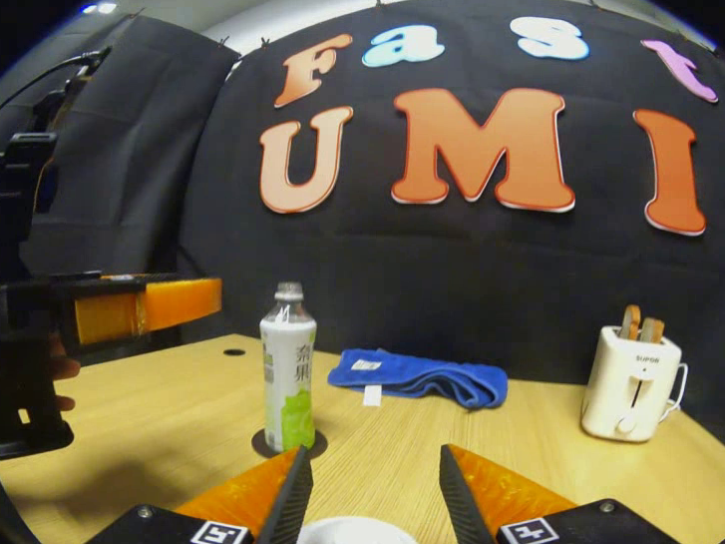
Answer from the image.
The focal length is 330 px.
<question>What's the depth of the dark round coaster at (x=320, y=442) in this frame? Tell me briefly.</question>
<answer>13.0 inches from the camera.</answer>
<question>What's the depth of the light wooden tabletop at (x=547, y=461) in this frame? Tell me briefly.</question>
<answer>10.1 inches from the camera.</answer>
<question>What's the depth of the folded blue cloth at (x=418, y=377) in this frame? Tell me briefly.</question>
<answer>19.6 inches from the camera.</answer>
<question>What's the depth of point (x=487, y=295) in this frame? Tell me briefly.</question>
<answer>22.0 inches from the camera.</answer>
<question>What's the depth of point (x=388, y=393) in this frame? Tell me briefly.</question>
<answer>19.6 inches from the camera.</answer>
<question>What's the depth of point (x=184, y=107) in this frame? Tell me briefly.</question>
<answer>34.8 inches from the camera.</answer>
<question>Camera distance of point (x=292, y=145)? Tell me briefly.</question>
<answer>29.7 inches or so.</answer>
